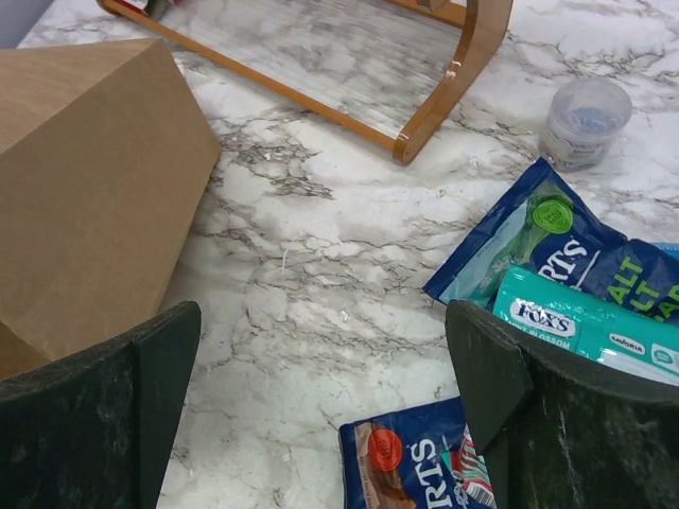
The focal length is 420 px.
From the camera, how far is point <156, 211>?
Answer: 0.306 m
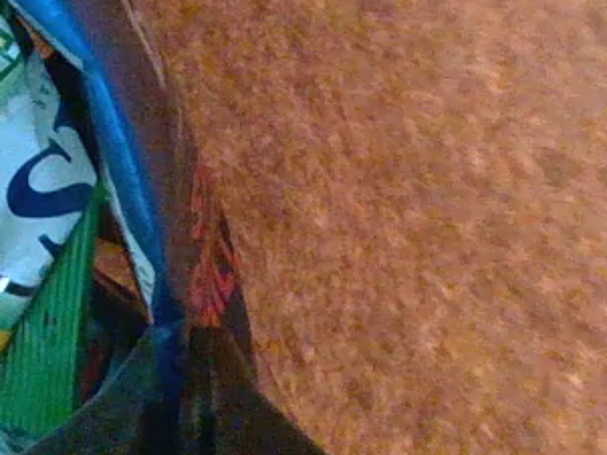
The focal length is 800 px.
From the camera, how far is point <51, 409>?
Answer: 0.143 m
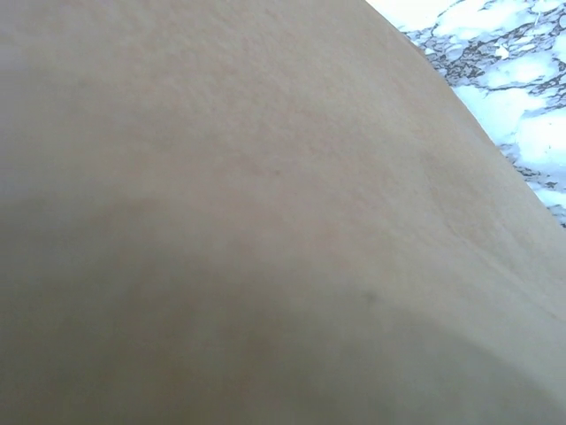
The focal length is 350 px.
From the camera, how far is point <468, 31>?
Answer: 0.235 m
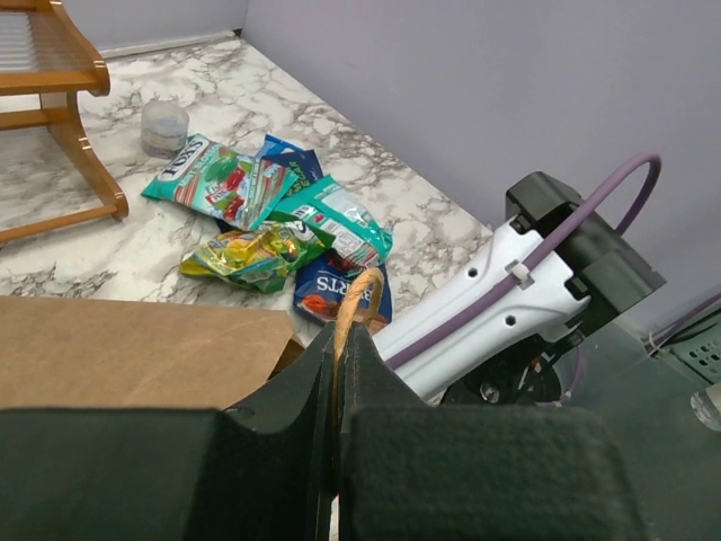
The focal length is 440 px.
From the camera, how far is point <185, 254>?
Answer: 0.527 m
